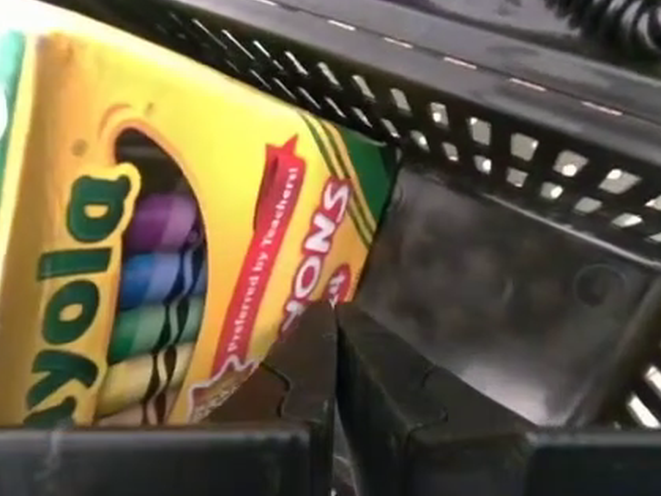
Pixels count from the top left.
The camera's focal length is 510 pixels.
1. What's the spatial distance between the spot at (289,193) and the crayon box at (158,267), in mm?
29 mm
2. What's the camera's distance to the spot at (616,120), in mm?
66 mm
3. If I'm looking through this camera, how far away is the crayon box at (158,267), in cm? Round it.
7 cm
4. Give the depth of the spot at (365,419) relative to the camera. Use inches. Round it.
3 in
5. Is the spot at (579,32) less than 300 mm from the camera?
Yes
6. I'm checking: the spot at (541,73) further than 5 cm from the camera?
Yes
